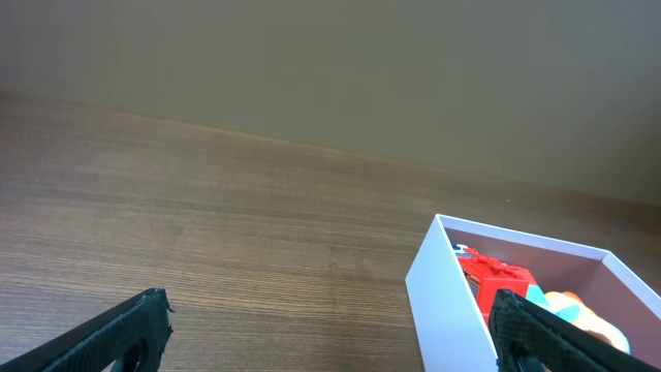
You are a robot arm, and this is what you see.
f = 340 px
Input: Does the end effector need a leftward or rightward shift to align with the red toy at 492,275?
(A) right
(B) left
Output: (A) right
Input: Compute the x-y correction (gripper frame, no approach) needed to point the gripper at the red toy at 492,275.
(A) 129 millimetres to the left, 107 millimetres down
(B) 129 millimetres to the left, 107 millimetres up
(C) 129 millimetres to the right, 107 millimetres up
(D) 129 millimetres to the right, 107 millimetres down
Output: (D) 129 millimetres to the right, 107 millimetres down
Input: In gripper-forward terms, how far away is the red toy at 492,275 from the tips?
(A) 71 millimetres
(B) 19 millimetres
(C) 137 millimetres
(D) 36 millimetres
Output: (C) 137 millimetres
